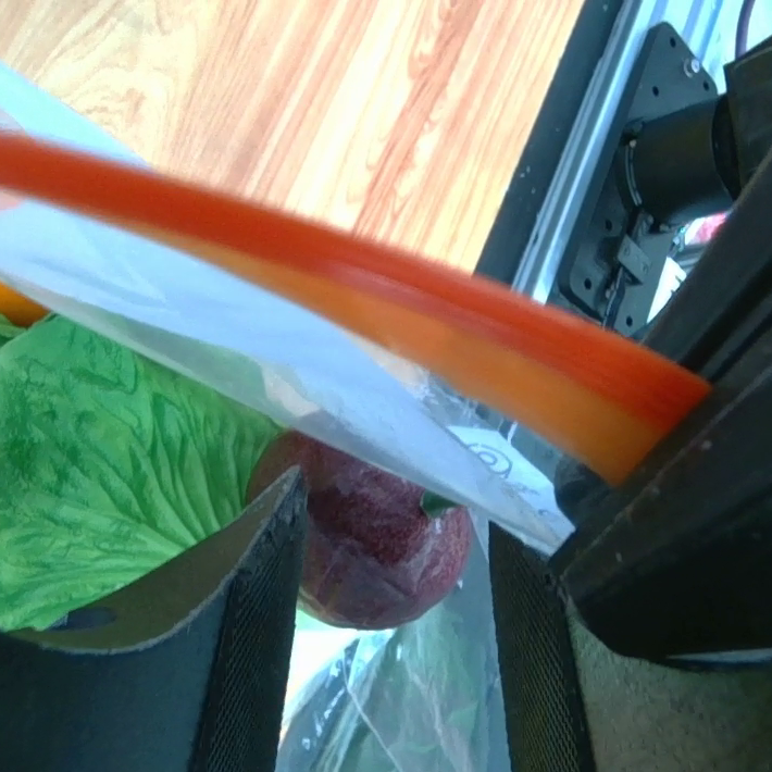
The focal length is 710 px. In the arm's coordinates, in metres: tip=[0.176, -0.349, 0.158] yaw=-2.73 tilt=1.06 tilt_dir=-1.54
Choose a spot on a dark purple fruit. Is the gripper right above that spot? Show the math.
Dark purple fruit: at (373, 531)
Spot straight below the gripper: (396, 488)
Gap right in the image ≈ -0.009 m
Gap up in the image ≈ -0.008 m
Image right, in the arm's axes = (cos(yaw), sin(yaw)) = (cos(-2.73), sin(-2.73)) = (-0.916, -0.400)
Image up, in the arm's axes = (-sin(yaw), cos(yaw)) = (0.400, -0.916)
Move = gap right × image right + gap up × image up = -0.009 × (-0.916, -0.400) + (-0.008) × (0.400, -0.916) = (0.005, 0.011) m
Goal = tip + move = (0.176, -0.349) + (0.005, 0.011) = (0.181, -0.338) m
Length of the move = √(0.005² + 0.011²) = 0.012 m
Lined up (within 0.02 m)? 0.012 < 0.02, so yes
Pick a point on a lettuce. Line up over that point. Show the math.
Lettuce: at (38, 473)
Spot straight below the gripper: (396, 488)
Gap right in the image ≈ -0.059 m
Gap up in the image ≈ 0.001 m
Image right, in the arm's axes = (cos(yaw), sin(yaw)) = (cos(-2.73), sin(-2.73)) = (-0.916, -0.400)
Image up, in the arm's axes = (-sin(yaw), cos(yaw)) = (0.400, -0.916)
Move = gap right × image right + gap up × image up = -0.059 × (-0.916, -0.400) + 0.001 × (0.400, -0.916) = (0.054, 0.023) m
Goal = tip + move = (0.176, -0.349) + (0.054, 0.023) = (0.230, -0.326) m
Length of the move = √(0.054² + 0.023²) = 0.059 m
Lined up before the move (within 0.02 m)? 0.059 ≥ 0.02, so no
